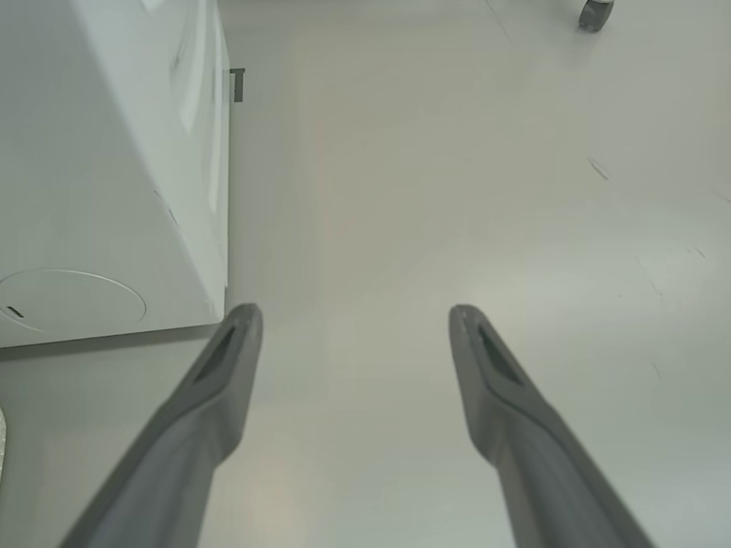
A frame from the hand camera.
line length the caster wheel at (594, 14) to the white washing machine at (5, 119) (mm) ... 881
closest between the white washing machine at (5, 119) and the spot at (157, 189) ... white washing machine at (5, 119)
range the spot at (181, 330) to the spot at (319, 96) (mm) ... 424
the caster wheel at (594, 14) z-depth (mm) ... 824
